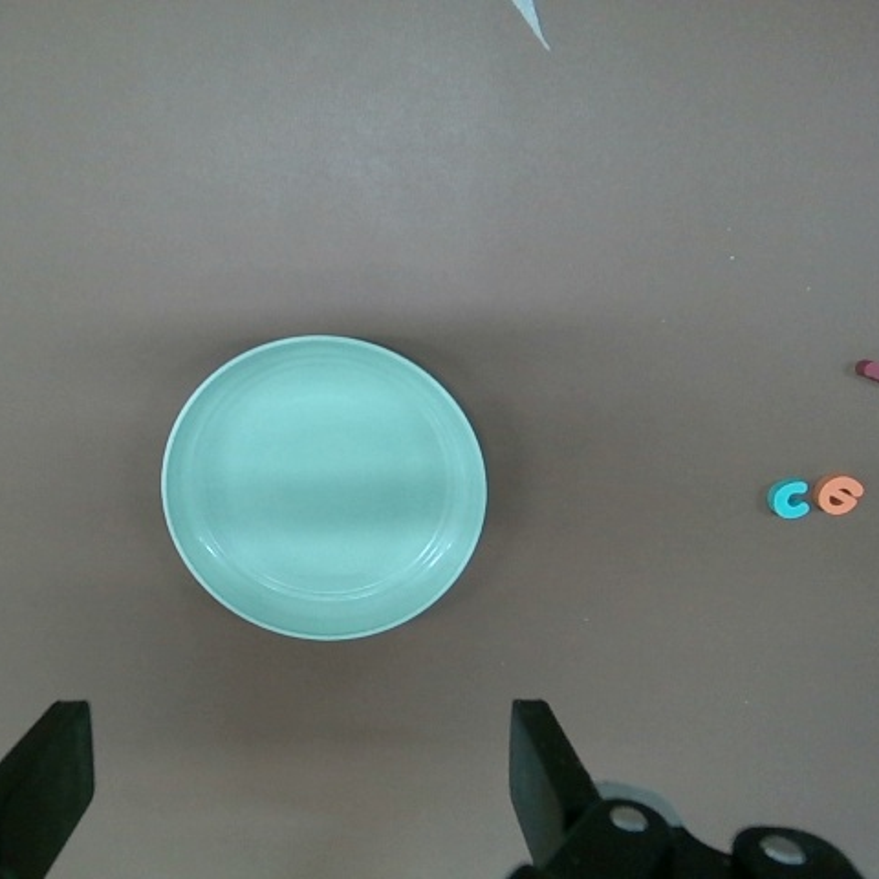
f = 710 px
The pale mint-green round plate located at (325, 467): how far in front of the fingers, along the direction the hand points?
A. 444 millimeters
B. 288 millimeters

B

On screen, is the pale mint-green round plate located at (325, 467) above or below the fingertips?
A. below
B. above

B

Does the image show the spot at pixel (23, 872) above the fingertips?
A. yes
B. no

B

